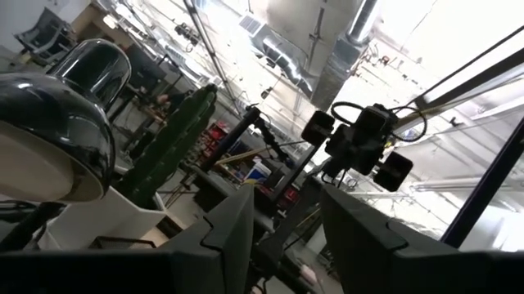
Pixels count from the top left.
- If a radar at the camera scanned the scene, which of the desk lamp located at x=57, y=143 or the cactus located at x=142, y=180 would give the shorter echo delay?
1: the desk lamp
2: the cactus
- 1
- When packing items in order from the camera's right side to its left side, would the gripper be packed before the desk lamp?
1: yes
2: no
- 1
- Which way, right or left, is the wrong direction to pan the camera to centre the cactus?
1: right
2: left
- 1
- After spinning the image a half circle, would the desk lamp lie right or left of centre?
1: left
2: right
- 2
